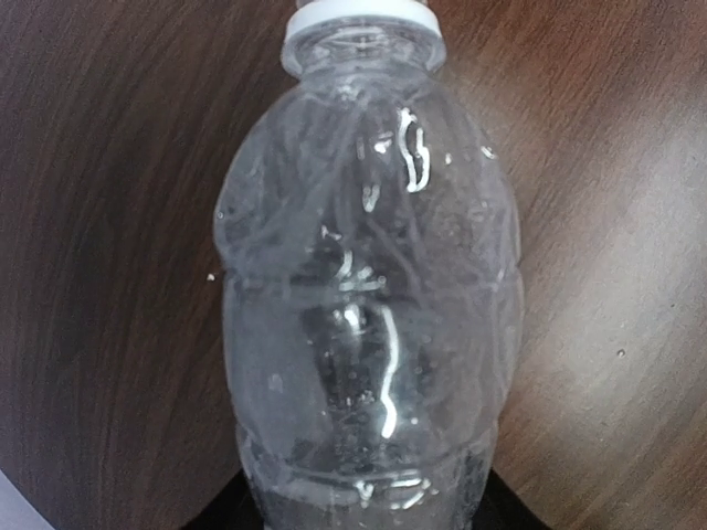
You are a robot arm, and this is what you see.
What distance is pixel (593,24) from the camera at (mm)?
Approx. 87 millimeters
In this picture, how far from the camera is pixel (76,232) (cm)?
Approx. 12.3 centimeters
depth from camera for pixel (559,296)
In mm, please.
Approx. 102 millimeters
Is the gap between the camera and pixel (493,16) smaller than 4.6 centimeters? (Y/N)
N
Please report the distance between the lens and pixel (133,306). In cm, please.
Approx. 12.3 centimeters
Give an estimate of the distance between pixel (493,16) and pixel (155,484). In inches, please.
Approx. 9.1 inches
